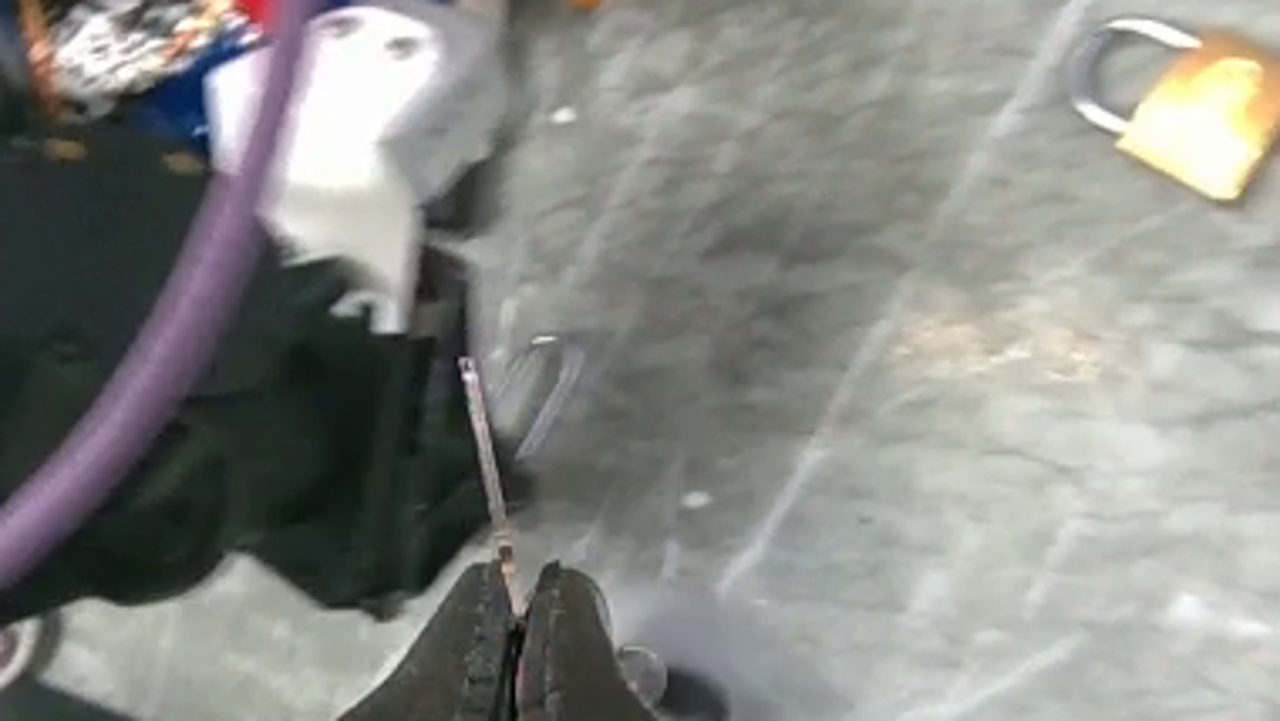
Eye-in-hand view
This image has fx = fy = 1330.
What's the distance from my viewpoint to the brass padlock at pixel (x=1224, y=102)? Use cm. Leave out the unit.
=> 33.3
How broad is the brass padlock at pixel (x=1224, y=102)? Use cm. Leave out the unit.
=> 3.6
